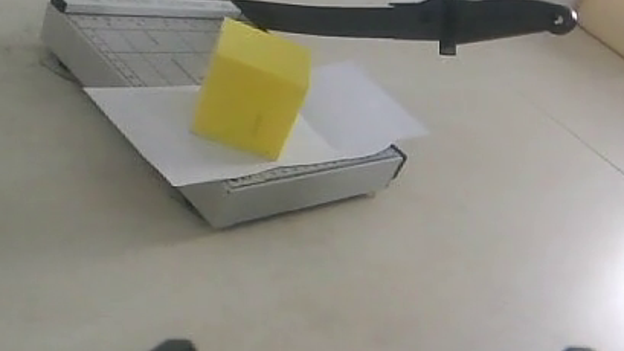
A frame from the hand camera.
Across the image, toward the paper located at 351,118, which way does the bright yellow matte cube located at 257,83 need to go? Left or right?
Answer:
right
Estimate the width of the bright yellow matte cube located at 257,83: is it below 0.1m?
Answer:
yes
